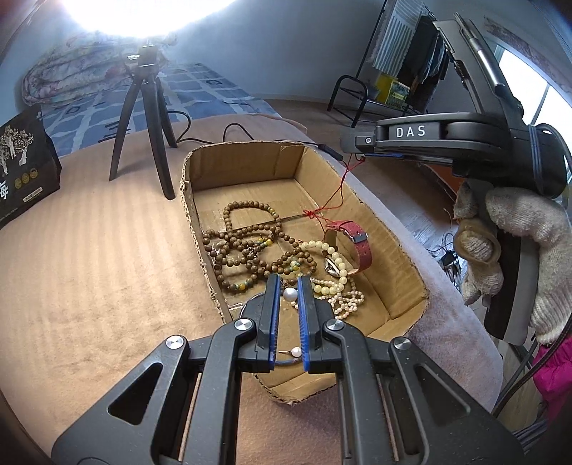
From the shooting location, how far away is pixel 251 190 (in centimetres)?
28.9

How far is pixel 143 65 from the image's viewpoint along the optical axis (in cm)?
16.5

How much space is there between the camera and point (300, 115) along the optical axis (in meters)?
1.479

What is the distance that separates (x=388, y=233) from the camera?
21.3 centimetres

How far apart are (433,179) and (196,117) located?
4.944ft

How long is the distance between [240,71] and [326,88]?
2.901 ft

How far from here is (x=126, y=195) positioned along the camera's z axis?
0.794 feet

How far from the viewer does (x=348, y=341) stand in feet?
0.225

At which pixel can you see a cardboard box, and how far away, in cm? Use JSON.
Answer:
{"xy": [375, 228], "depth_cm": 22.7}

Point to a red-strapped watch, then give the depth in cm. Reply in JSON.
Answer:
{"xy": [356, 240], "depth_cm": 19.5}

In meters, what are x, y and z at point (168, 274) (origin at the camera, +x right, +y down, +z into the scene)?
(-0.117, 0.048, 0.192)

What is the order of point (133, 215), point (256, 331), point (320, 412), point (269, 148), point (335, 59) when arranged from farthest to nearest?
point (335, 59), point (269, 148), point (133, 215), point (320, 412), point (256, 331)

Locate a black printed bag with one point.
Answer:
(21, 160)

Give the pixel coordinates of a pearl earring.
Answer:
(290, 294)

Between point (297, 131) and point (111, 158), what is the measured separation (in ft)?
1.346

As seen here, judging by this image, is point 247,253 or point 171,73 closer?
point 247,253

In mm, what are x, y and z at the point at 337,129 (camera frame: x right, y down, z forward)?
(367, -689, 1454)

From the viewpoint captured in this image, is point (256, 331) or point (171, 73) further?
point (171, 73)

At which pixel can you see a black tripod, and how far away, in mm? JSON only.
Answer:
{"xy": [155, 132], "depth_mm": 219}

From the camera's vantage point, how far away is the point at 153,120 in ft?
0.691

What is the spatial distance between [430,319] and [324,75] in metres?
2.083

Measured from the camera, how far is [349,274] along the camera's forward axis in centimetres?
21.1
